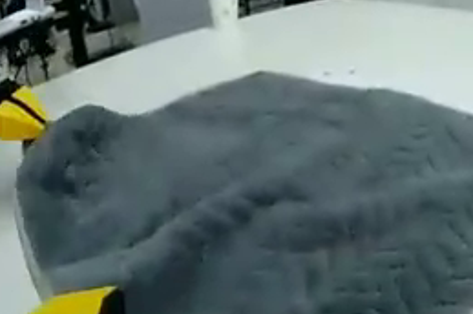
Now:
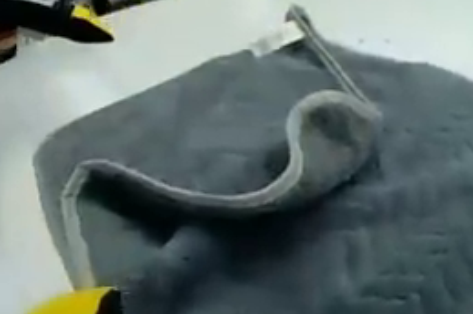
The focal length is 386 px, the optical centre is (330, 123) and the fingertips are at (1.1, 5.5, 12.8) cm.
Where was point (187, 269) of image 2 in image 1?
[154, 297]
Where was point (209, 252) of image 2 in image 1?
[174, 281]
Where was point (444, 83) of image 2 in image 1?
[404, 106]
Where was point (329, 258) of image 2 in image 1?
[288, 281]
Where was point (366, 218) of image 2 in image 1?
[325, 240]
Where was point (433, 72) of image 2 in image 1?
[393, 96]
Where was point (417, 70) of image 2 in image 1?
[377, 96]
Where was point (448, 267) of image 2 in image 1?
[406, 281]
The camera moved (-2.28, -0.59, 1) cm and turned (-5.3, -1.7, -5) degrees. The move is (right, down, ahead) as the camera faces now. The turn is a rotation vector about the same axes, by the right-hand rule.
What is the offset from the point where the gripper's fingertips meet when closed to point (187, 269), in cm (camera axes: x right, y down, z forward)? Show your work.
Match in image 1: (154, 297)
Lens distortion: too large to triangulate
Depth: about 16.6 cm
Right of the camera: about -6.8 cm
Down from the camera: about 7.0 cm
From the fingertips = (right, down, depth) - fingertips = (-6.8, 7.0, 16.6) - (1.1, 5.5, 12.8) = (-7.9, 1.5, 3.8) cm
Would the fingertips close on that exact spot? no
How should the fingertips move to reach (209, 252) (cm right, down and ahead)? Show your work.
Match in image 1: (174, 281)
Lens distortion: too large to triangulate
Depth: about 17.6 cm
Right of the camera: about -6.0 cm
Down from the camera: about 6.4 cm
From the fingertips = (right, down, depth) - fingertips = (-6.0, 6.4, 17.6) - (1.1, 5.5, 12.8) = (-7.1, 0.9, 4.8) cm
Would the fingertips close on that exact spot? no
